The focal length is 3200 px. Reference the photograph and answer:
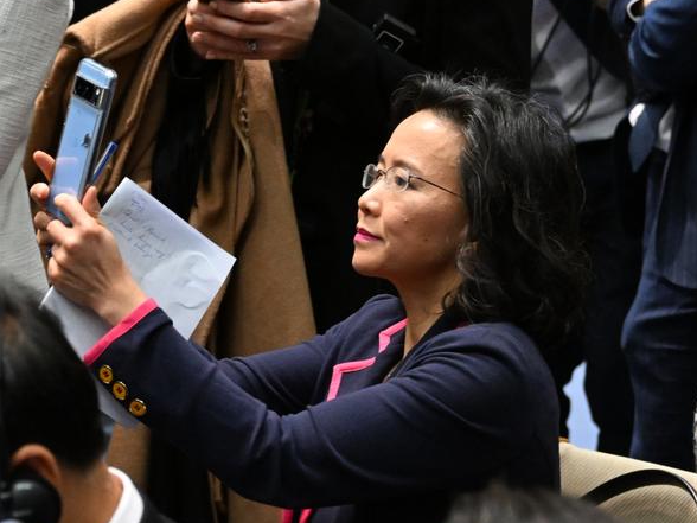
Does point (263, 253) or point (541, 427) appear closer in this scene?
point (541, 427)

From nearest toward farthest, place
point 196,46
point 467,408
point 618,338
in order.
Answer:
point 467,408 → point 196,46 → point 618,338

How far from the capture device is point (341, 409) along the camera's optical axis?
15.1 feet

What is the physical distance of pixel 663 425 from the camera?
7.04 metres

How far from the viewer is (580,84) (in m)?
8.37

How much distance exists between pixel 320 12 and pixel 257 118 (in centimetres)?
26

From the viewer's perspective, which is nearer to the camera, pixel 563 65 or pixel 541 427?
pixel 541 427

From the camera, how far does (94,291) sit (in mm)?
4676

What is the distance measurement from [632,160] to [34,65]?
2225 millimetres

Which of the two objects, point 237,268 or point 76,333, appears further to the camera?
point 237,268

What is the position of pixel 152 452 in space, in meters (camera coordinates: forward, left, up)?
(6.30, 0.39, -0.38)

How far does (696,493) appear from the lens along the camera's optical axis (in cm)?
466

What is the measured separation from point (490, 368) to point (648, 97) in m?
2.56

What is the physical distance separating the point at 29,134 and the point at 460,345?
4.71ft

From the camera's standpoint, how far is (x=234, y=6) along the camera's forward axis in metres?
5.93

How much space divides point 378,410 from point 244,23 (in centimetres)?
155

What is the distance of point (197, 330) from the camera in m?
6.21

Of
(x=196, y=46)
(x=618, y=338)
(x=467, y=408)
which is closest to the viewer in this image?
(x=467, y=408)

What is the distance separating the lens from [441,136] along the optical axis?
5.10 meters

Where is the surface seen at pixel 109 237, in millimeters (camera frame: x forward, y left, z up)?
(4675, 349, 35)

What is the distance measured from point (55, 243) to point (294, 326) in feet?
5.53

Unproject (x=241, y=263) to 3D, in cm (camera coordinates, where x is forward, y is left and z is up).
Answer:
(634, 21, 0)

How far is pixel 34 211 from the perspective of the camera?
6406mm
